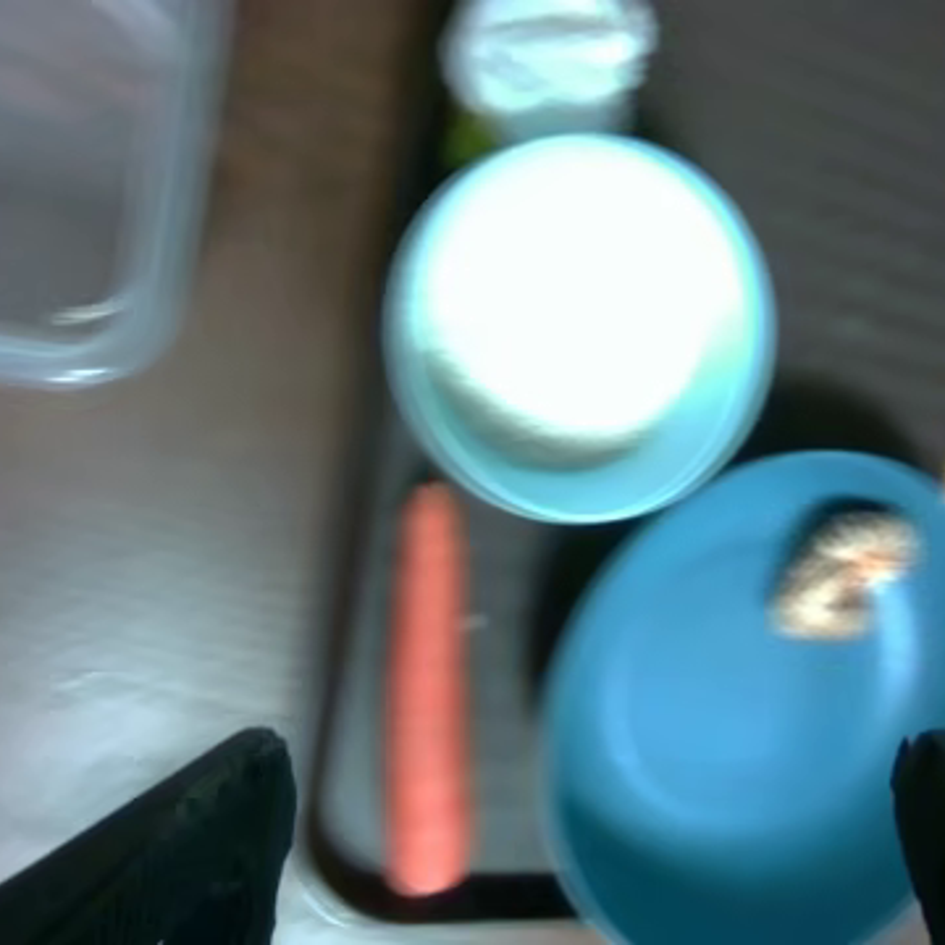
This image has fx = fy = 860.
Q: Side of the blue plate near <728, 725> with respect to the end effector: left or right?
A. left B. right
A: B. right
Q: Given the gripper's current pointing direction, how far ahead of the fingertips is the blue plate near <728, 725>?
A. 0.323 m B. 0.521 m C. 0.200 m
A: C. 0.200 m
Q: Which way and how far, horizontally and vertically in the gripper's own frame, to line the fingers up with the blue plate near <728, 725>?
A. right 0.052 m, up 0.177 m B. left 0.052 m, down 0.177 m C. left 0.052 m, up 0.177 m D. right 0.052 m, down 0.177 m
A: D. right 0.052 m, down 0.177 m
